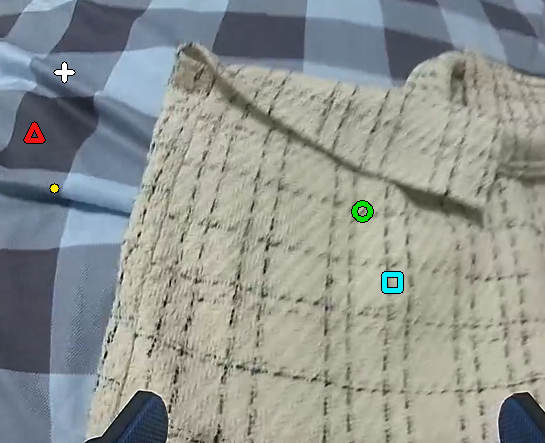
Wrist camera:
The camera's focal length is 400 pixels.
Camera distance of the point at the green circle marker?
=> Approximately 210 millimetres.
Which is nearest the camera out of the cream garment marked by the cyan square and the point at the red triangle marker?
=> The cream garment marked by the cyan square.
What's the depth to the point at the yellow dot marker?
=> Approximately 205 millimetres.
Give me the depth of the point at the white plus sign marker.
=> Approximately 258 millimetres.
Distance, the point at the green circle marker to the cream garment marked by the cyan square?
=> Approximately 43 millimetres.
